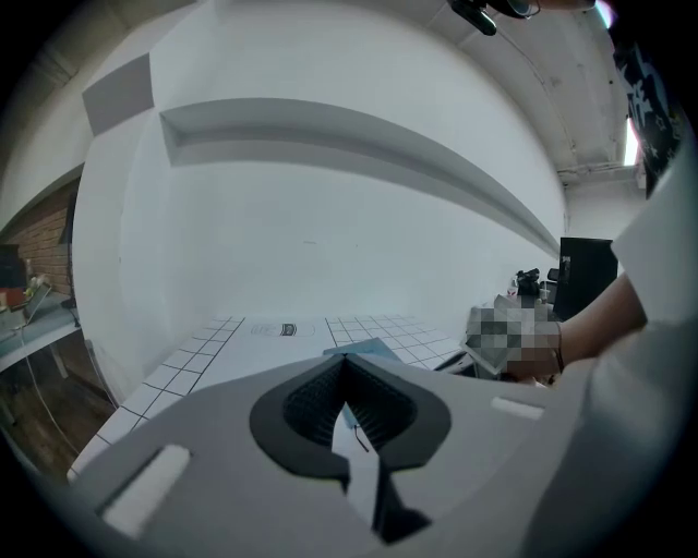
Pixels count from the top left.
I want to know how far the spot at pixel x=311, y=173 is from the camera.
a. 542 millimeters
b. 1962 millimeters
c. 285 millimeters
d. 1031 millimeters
a
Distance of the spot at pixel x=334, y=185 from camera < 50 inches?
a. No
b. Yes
b
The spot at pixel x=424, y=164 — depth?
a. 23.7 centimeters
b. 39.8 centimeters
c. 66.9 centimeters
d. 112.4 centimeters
c
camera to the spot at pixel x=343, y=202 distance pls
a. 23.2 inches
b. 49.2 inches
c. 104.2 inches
a
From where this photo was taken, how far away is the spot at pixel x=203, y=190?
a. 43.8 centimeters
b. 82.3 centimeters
a
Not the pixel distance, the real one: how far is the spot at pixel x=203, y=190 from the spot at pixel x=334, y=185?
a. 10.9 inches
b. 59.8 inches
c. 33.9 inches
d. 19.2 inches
d
